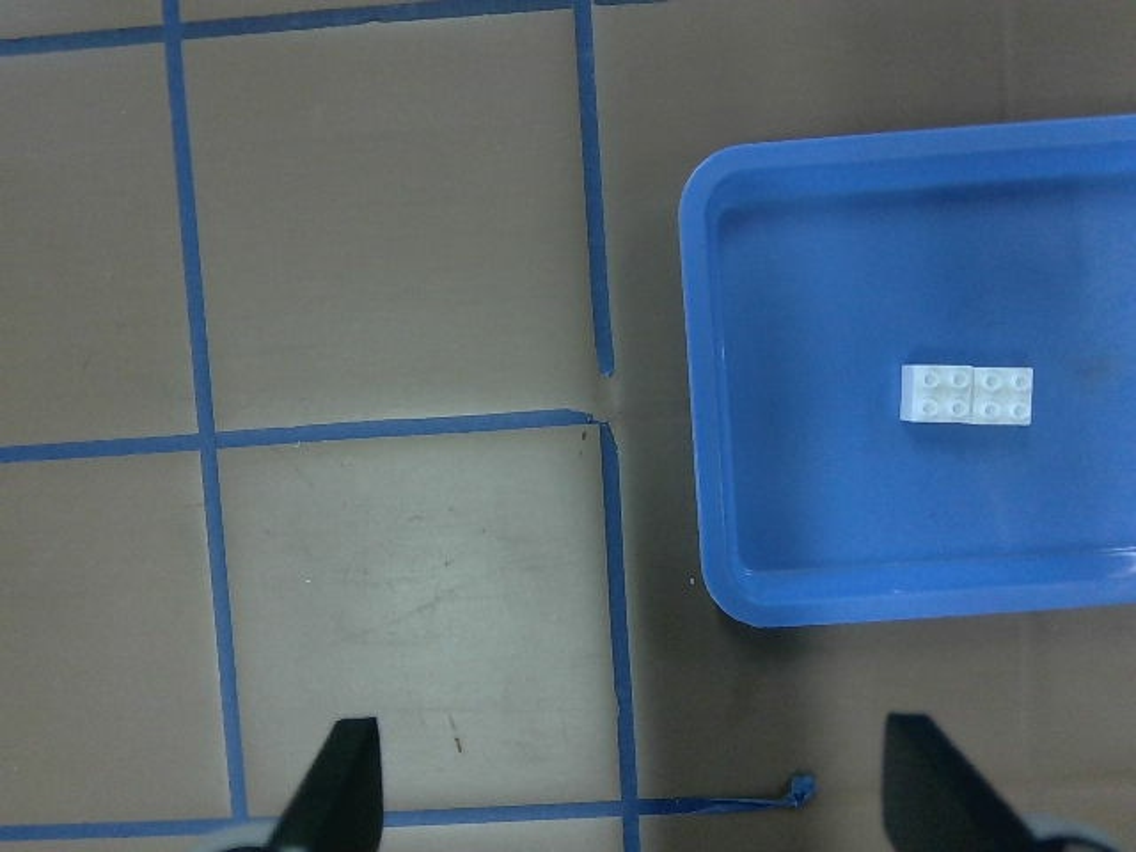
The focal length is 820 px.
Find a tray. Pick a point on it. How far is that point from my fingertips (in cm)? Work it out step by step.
Where the fingertips would meet: pixel (636, 724), depth ≈ 16.0 cm
Tray: pixel (852, 531), depth ≈ 48.8 cm
Forward = object depth − fingertip depth = 48.8 − 16.0 = 32.8 cm
Right of the fingertips ≈ 15.4 cm
Down from the fingertips ≈ 0.3 cm
Straight-line distance = √(forward² + right² + down²) = √(32.8² + 15.4² + 0.3²) = 36.2 cm
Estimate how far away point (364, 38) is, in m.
0.48
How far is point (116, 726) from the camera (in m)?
0.51
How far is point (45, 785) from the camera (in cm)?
51.5
